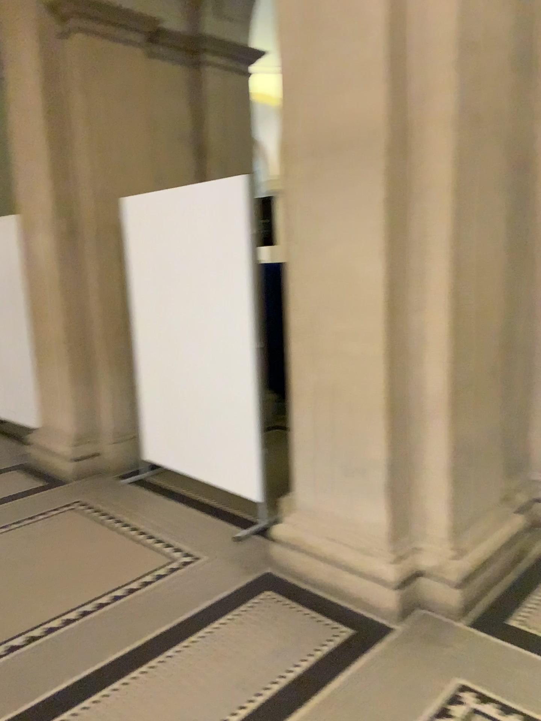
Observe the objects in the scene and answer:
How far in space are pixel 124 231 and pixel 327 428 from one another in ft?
7.02

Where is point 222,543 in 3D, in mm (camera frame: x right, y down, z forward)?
(-262, 990, 3199)

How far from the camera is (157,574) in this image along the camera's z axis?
2.91 m

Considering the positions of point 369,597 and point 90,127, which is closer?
point 369,597

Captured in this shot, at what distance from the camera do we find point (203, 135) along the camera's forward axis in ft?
15.7

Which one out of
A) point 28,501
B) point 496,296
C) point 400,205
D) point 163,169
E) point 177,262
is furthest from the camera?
point 163,169

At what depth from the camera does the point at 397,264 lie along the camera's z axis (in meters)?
2.46

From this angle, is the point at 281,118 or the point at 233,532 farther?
the point at 233,532

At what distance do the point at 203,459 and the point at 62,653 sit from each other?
1501mm

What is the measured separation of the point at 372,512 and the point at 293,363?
74cm

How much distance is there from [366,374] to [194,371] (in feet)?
4.69

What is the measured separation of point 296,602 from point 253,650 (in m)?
0.37

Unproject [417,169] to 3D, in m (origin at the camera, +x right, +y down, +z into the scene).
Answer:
(0.58, -0.75, 2.38)

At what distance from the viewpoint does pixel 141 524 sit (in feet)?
11.4

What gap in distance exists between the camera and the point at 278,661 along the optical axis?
2242 millimetres

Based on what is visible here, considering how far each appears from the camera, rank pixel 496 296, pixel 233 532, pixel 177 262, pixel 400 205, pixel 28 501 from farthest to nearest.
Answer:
pixel 28 501, pixel 177 262, pixel 233 532, pixel 496 296, pixel 400 205

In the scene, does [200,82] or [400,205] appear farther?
[200,82]

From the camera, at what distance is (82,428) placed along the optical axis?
435 centimetres

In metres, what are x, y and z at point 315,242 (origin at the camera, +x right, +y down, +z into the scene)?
(0.19, -0.50, 2.55)

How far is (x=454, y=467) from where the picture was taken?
8.41 ft

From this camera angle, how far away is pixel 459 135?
2.36 m

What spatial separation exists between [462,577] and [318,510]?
674 millimetres

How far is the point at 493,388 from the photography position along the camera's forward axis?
2896 mm
